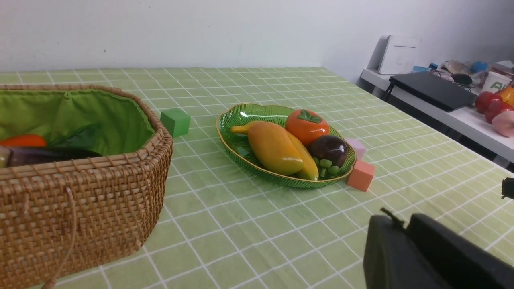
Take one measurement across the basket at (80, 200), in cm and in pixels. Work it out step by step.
Actual span: about 19.6 cm
Edges: (86, 85), (86, 269)
Apparent span = 269 - 85 = 184 px
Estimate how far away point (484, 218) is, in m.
0.621
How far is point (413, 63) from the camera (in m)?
1.355
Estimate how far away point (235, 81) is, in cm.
86.4
